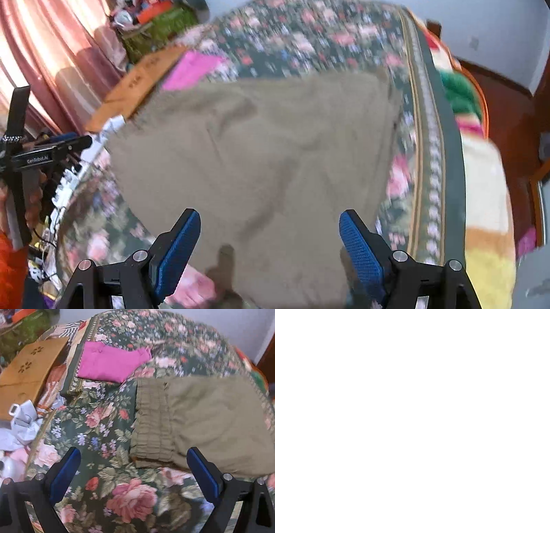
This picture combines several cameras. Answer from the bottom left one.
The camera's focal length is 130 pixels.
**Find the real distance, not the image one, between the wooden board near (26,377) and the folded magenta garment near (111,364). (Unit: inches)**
14.5 inches

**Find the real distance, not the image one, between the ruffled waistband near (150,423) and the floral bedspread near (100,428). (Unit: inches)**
4.3 inches

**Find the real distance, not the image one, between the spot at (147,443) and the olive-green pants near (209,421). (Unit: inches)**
4.3 inches

